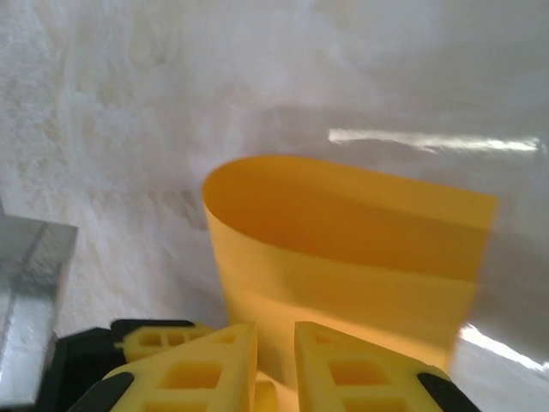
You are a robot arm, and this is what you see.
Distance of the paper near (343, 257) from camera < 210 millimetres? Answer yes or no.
yes
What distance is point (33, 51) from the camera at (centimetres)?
roughly 28.0 centimetres
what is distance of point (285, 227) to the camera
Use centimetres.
roughly 12.7 centimetres
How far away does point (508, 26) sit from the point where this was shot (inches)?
roughly 3.0 inches
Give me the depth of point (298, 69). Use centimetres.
roughly 11.5 centimetres
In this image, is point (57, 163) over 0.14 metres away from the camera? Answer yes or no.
yes
